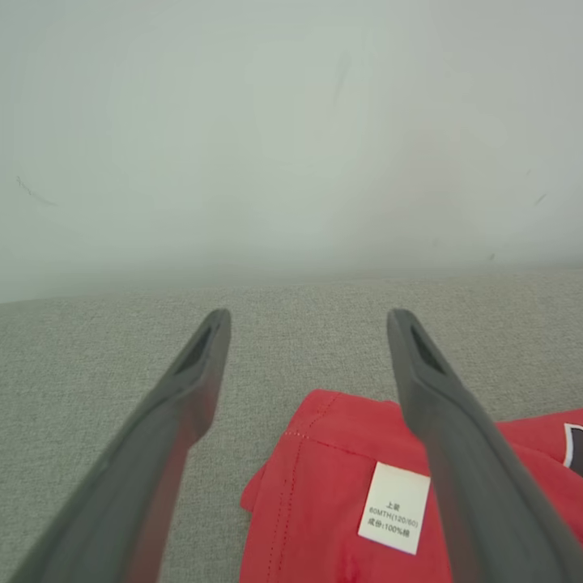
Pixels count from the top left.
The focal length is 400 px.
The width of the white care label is 1 inch.
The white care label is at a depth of 7 inches.
